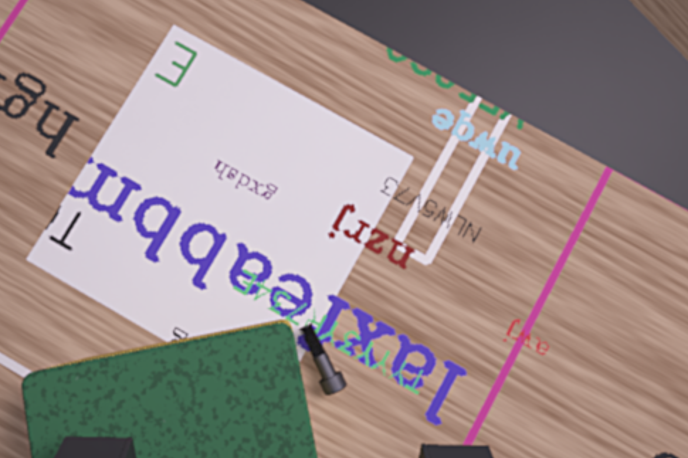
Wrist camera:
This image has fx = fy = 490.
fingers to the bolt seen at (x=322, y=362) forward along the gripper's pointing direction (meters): 0.04
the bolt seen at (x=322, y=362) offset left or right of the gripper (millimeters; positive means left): -12
